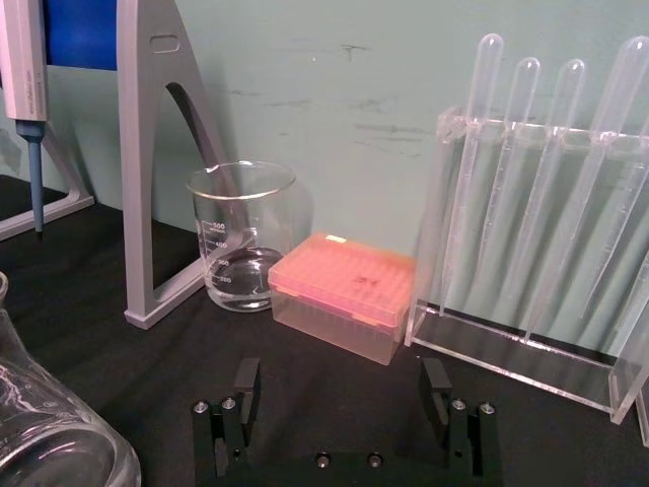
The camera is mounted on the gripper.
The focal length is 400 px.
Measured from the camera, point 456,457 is 12.2 cm away.
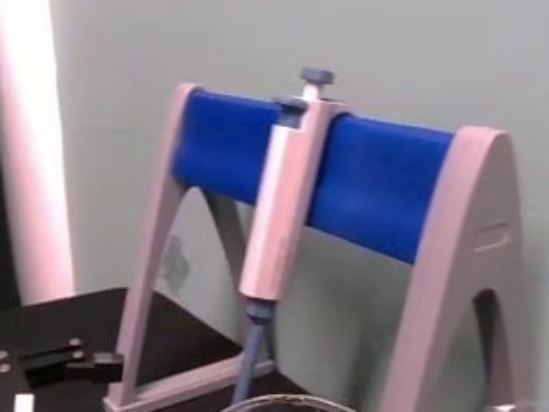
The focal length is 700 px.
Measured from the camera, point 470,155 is 33.0 cm away.
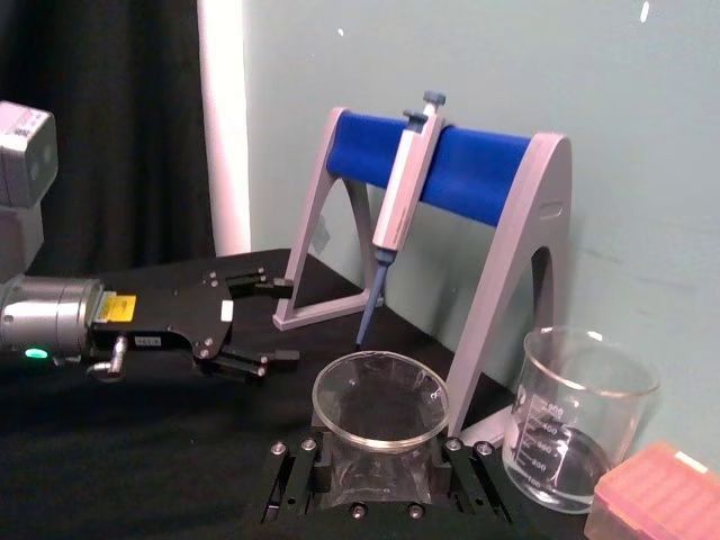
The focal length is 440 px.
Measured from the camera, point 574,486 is 33.0 cm away.
